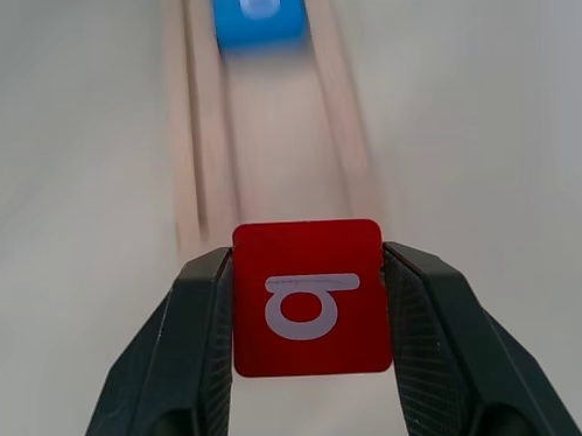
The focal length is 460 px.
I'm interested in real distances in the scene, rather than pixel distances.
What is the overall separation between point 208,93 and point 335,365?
0.12 m

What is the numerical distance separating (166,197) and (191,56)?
5.9 centimetres

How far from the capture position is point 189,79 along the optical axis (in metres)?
0.18

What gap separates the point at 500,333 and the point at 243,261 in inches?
2.02

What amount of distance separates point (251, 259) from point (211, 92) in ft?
0.32

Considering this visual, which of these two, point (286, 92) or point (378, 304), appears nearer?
point (378, 304)

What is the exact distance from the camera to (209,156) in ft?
0.54

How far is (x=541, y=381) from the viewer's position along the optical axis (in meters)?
0.06

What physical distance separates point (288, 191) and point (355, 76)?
52 millimetres

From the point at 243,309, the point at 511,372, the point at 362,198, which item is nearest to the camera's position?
the point at 511,372

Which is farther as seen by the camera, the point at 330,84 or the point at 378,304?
the point at 330,84

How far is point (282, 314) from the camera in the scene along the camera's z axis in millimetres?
95

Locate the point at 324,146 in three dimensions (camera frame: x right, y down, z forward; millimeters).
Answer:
(12, -25, 163)

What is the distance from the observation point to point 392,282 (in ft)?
0.30

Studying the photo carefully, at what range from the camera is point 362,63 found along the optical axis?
0.569ft

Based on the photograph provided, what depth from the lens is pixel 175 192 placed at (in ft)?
0.53

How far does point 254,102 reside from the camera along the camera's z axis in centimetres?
17.2

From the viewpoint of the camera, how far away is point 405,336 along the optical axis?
8.4 centimetres

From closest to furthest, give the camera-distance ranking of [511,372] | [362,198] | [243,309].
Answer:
[511,372] → [243,309] → [362,198]

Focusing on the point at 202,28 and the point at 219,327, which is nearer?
the point at 219,327

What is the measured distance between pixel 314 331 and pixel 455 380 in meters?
0.04

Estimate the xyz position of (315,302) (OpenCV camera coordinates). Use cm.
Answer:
(0.5, 1.8, 9.5)

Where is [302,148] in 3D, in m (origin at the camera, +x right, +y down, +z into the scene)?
(0.004, -0.025, 0.164)
